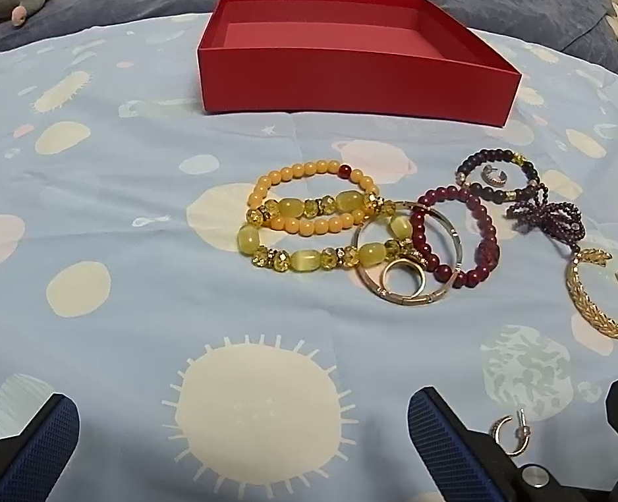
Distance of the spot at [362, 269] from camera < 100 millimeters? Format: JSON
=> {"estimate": false}
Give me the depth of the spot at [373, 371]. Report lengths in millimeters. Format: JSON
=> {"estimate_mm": 152}
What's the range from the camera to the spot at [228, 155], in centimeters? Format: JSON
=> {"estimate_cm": 24.0}
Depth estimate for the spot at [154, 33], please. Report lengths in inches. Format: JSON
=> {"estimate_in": 16.2}
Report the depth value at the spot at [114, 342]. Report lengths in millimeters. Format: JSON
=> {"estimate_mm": 150}
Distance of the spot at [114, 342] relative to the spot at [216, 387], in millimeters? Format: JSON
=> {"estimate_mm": 48}
